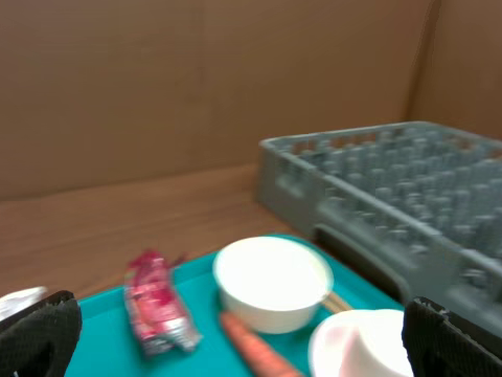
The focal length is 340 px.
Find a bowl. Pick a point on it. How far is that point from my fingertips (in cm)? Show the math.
Where the fingertips would meet: pixel (239, 310), depth ~ 9.5 cm
Bowl: pixel (273, 275), depth ~ 37.0 cm
Ahead = object depth - fingertip depth = 37.0 - 9.5 = 27.5 cm
Right of the fingertips ~ 3.5 cm
Down from the fingertips ~ 6.0 cm
Straight-line distance = sqrt(ahead**2 + right**2 + down**2) = sqrt(27.5**2 + 3.5**2 + 6.0**2) = 28.4 cm
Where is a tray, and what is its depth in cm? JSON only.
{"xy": [108, 354], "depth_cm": 30.5}
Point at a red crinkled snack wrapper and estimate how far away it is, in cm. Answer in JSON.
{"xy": [163, 326], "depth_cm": 32.7}
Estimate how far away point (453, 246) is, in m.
0.334
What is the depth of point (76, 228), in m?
0.486
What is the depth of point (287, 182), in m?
0.538
